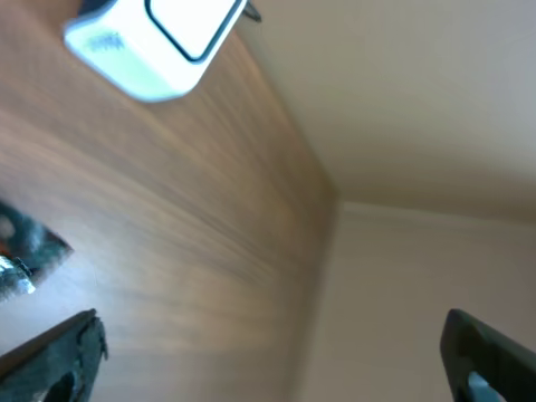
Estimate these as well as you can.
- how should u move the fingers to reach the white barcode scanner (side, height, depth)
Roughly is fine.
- 4 in left, 2 in up, 8 in forward.
